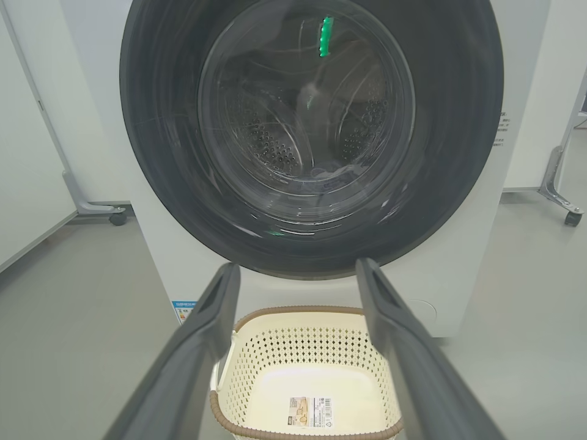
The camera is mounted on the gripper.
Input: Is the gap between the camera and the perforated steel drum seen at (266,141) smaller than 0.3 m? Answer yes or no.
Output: no
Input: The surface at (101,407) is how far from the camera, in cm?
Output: 53.7 cm
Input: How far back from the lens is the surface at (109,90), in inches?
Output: 16.6 in
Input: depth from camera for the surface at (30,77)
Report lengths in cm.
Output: 99.7 cm
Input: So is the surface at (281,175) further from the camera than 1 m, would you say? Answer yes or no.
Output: no
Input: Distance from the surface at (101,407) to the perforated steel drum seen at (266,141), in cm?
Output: 58.0 cm
